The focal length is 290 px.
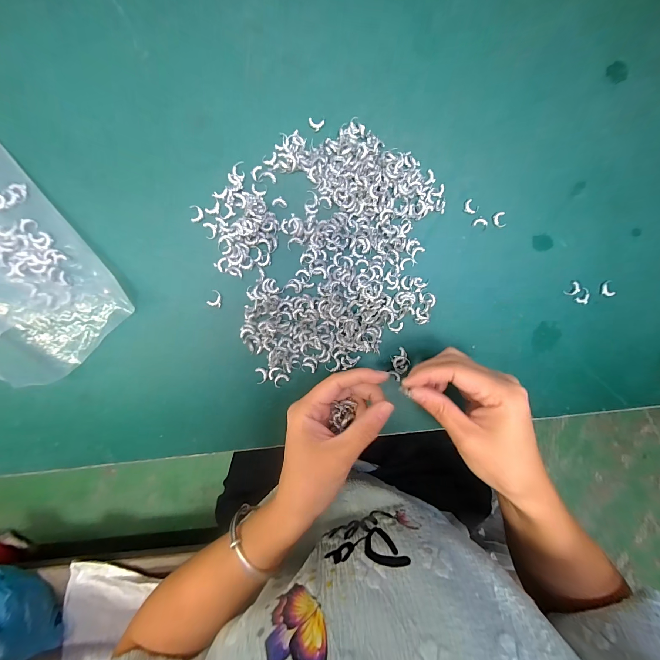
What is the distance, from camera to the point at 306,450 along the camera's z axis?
210 mm

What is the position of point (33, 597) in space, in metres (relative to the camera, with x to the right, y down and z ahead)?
(-0.789, 0.713, 0.772)

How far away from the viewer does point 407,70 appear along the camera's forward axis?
0.266 meters

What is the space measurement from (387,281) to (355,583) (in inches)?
9.27

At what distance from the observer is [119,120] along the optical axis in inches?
10.14

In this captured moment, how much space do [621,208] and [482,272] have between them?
15.9 centimetres

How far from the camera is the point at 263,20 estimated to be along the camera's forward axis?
10.15 inches

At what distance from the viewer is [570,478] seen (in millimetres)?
1097

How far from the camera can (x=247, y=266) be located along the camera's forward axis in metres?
0.270

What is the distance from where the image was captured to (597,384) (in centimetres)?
29.8

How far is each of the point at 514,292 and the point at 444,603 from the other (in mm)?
260

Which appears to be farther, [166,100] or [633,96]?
[633,96]

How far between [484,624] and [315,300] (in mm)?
251

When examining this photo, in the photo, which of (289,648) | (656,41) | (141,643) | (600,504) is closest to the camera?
(289,648)

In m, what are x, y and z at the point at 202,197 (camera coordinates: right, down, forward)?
(-0.116, -0.121, 0.264)

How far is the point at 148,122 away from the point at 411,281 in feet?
0.916

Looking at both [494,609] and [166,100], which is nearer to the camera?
[494,609]

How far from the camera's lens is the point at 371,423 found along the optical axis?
0.211 m

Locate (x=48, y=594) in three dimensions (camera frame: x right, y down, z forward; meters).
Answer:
(-0.773, 0.727, 0.796)

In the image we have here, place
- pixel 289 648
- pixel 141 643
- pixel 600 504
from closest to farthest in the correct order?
pixel 289 648
pixel 141 643
pixel 600 504

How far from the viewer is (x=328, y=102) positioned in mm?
263

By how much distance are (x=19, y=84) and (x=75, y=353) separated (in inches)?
9.28

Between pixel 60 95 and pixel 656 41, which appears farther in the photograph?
pixel 656 41
